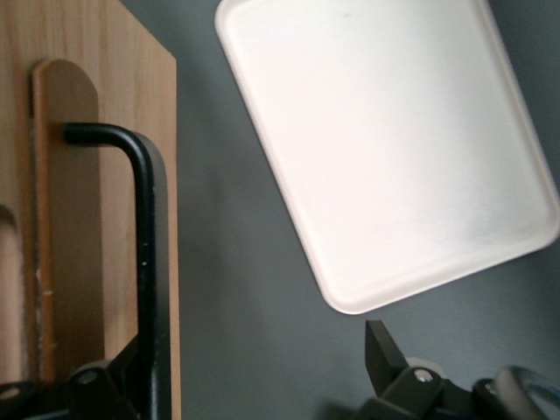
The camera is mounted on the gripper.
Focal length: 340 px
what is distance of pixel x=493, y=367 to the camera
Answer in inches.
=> 15.1 in
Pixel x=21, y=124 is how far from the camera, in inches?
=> 4.2 in
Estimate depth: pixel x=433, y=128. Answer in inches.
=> 14.6 in
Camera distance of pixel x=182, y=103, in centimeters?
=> 39.0 cm
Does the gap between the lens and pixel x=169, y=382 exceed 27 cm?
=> no
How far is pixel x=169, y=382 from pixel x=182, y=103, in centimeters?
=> 34.0 cm
